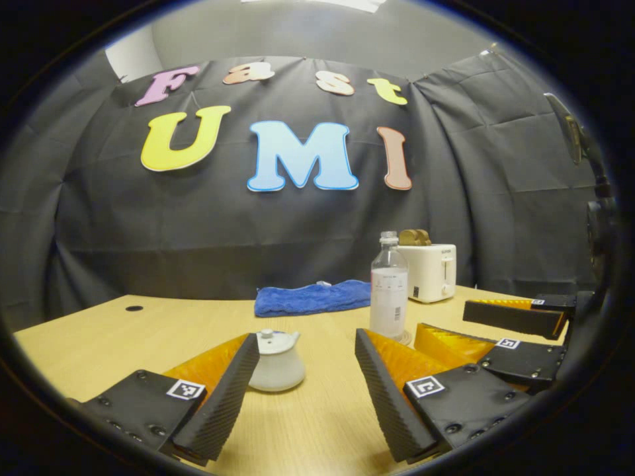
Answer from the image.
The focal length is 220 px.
please estimate depth for the surface at (181,213)
Use centimetres.
Answer:
60.2
please estimate depth for the surface at (269,115)
Use centimetres.
Answer:
70.5
Compute the depth of the surface at (407,147) in camera coordinates. Use centimetres.
Answer:
86.2
Find the distance between the surface at (157,121) and the surface at (181,213). Use centimetres.
Answer:
50.4
Which is at less depth: the surface at (315,363) or the surface at (345,332)?
Answer:
surface at (315,363)
Verify: the surface at (268,369) has smaller depth from the camera than the surface at (157,121). Yes or no?
Answer:
yes
Not the pixel distance, the real one: how far is the surface at (407,147) from the surface at (269,115), in centimetres?
Answer:
64.0
